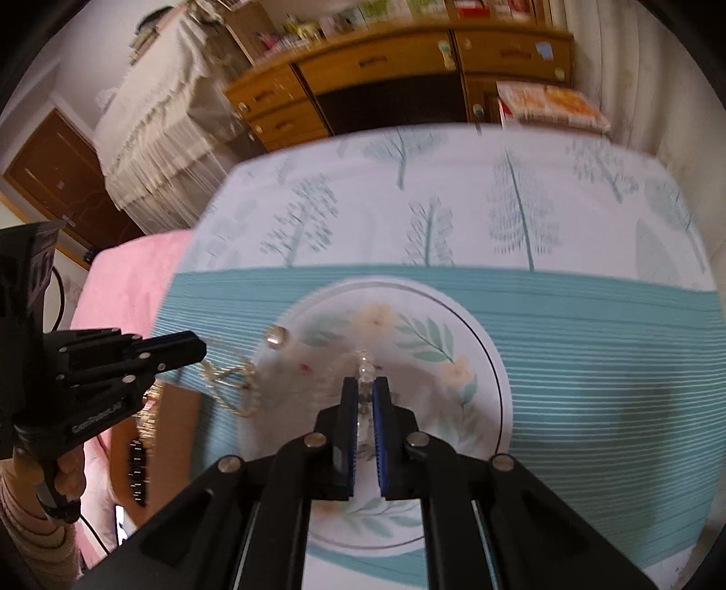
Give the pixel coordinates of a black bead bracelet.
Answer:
(138,473)

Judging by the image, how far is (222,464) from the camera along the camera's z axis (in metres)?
0.062

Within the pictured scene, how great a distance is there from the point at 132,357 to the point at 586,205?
1.186 ft

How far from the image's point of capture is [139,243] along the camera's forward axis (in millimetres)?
775

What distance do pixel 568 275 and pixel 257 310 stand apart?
0.261 meters

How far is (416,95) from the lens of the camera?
2.157 feet

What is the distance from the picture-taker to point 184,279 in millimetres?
316

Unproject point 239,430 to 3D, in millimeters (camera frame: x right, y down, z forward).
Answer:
(-104, 98, 200)

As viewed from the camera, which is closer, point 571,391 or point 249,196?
point 571,391

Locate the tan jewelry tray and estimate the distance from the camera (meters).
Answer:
[176, 417], 0.197 meters

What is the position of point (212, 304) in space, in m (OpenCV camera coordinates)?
(-0.166, -0.009, 0.271)

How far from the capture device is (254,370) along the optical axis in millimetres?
217

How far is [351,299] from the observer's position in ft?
0.697

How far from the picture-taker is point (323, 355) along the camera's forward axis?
7.96 inches

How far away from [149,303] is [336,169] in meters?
0.615

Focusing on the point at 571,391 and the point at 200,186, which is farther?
the point at 200,186

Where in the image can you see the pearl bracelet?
(365,370)

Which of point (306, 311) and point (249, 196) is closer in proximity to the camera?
point (306, 311)

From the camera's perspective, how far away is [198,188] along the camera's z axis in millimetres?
1154

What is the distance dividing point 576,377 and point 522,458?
61mm
